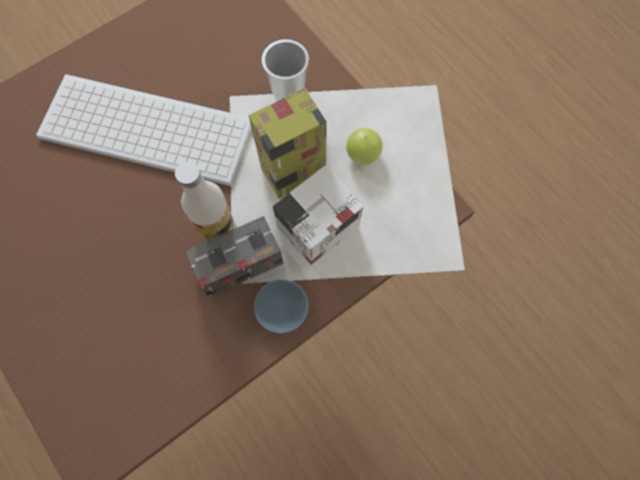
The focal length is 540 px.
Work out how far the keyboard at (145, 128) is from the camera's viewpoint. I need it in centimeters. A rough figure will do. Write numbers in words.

Ninety-four centimetres

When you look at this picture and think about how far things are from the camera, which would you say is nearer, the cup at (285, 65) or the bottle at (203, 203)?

The bottle

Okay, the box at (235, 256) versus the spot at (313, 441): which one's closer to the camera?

The box at (235, 256)

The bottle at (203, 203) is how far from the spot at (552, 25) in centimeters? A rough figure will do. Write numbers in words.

One hundred ninety-nine centimetres

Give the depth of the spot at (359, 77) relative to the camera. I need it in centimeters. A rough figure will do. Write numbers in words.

Two hundred ten centimetres

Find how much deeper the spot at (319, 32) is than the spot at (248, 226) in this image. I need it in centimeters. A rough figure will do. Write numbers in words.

One hundred thirty-four centimetres

